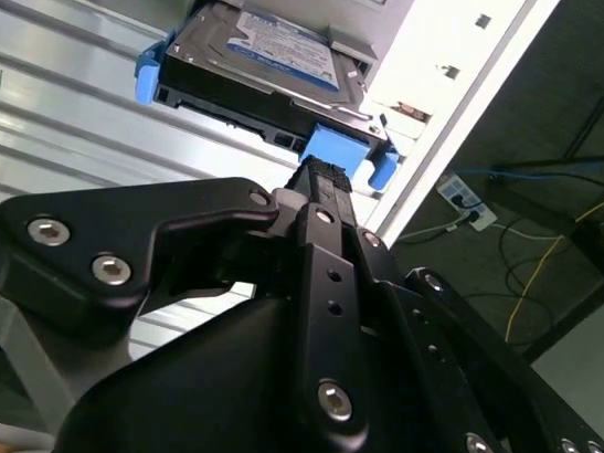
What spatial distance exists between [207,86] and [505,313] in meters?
1.77

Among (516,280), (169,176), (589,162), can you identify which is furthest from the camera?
(516,280)

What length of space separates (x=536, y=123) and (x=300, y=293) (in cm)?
135.3

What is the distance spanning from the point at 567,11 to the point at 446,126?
0.99 m

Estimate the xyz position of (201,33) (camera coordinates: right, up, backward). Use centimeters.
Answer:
(-4.7, 9.1, -20.0)

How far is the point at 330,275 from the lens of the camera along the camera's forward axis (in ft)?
0.32

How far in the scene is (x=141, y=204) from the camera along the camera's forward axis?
0.09 metres

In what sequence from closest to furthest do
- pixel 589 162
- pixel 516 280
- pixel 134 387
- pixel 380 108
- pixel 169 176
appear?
pixel 134 387 → pixel 380 108 → pixel 169 176 → pixel 589 162 → pixel 516 280

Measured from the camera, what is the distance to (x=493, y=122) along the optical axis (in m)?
1.22

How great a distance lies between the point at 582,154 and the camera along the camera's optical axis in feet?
4.20

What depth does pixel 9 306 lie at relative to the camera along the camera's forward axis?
7.0cm

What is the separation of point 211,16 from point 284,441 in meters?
0.22

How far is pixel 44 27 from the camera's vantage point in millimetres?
301

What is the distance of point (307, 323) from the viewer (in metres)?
0.08

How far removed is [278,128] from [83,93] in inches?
8.75

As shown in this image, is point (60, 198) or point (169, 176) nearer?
point (60, 198)

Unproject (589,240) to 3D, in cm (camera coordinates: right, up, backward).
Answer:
(88.8, -4.2, -136.5)

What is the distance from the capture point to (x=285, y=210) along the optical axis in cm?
12.7

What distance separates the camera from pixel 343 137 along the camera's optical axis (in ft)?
0.62

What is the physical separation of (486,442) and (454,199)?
137.4 cm

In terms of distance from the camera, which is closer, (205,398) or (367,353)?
(205,398)

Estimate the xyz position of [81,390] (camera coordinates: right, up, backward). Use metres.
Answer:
(-0.032, -0.024, -0.064)

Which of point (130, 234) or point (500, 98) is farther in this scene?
point (500, 98)
